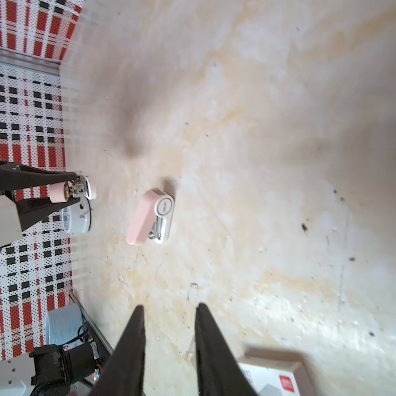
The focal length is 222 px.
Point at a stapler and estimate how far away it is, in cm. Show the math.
Position in the image: (148, 216)
Edge pixels: (134, 213), (170, 222)
Apparent span = √((170 - 134)² + (222 - 213)²) = 37 px
Real span ≈ 4.5 cm
Distance = focal length · real span / apparent span = 222 · 4.5 / 37 = 27.0 cm
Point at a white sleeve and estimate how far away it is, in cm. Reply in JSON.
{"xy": [275, 374], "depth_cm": 15.5}
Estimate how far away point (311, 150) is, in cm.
14.2
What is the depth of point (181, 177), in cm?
25.1
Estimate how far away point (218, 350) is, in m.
0.07
